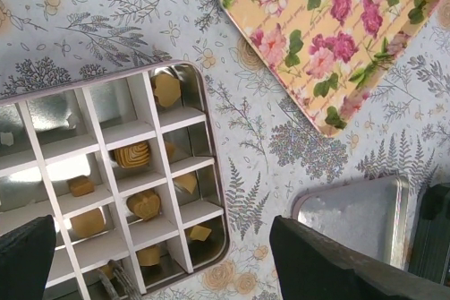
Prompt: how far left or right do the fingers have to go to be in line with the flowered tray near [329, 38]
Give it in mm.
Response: 171 mm right

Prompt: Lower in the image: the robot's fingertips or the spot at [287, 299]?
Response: the spot at [287, 299]

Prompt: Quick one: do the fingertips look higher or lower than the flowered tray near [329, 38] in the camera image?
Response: lower

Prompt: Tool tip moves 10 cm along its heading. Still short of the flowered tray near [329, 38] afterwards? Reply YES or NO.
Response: YES

